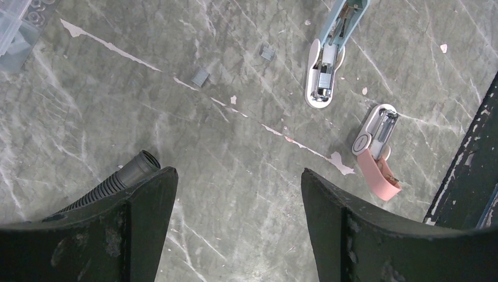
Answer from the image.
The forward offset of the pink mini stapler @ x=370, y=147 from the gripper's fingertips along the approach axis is 7.7 centimeters.
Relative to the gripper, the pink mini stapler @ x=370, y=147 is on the right.
